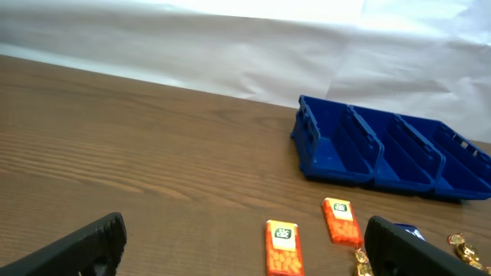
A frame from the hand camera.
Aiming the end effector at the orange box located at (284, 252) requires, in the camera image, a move down.
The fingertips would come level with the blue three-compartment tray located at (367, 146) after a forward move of 278mm.
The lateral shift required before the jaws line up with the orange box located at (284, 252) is 41mm to the right.
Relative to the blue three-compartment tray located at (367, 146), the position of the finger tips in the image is lower.
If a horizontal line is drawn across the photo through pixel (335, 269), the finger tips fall above it.
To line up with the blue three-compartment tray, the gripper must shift right.
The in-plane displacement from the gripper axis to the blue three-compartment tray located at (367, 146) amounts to 178mm to the right and 108mm down.
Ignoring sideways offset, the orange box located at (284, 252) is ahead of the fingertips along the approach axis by 119mm.
